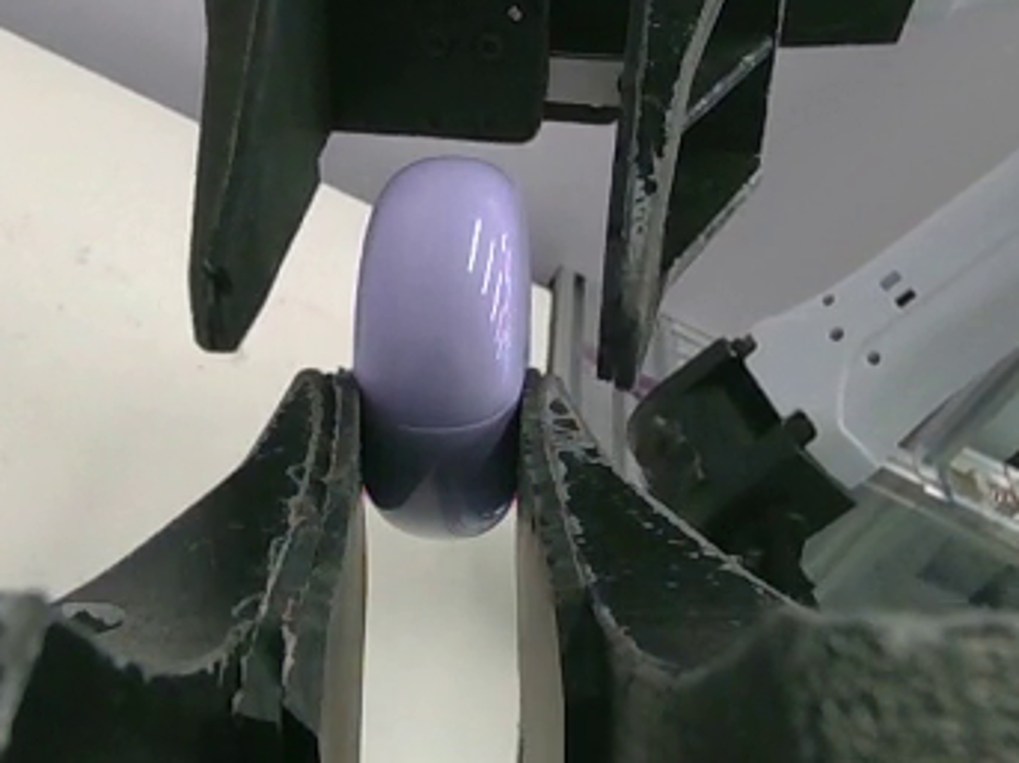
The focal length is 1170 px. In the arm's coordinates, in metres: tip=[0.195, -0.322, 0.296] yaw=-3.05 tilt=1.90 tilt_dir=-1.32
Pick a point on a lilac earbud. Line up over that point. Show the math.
Lilac earbud: at (441, 307)
Where the gripper would land: (447, 398)
Gap right in the image ≈ -0.008 m
Gap up in the image ≈ -0.009 m, after correcting for the viewing angle (in raw pixels, the point is above the landing spot)
Image right, in the arm's axes = (cos(yaw), sin(yaw)) = (cos(-3.05), sin(-3.05)) = (-0.996, -0.091)
Image up, in the arm's axes = (-sin(yaw), cos(yaw)) = (0.091, -0.996)
Move = gap right * image right + gap up * image up = -0.008 * (-0.996, -0.091) + (-0.009) * (0.091, -0.996) = (0.007, 0.010) m
Goal = tip + move = (0.195, -0.322) + (0.007, 0.010) = (0.202, -0.312) m
Distance to move = sqrt(0.007^2 + 0.010^2) = 0.012 m
Lined up before the move (within 0.02 m)? 0.012 < 0.02, so yes
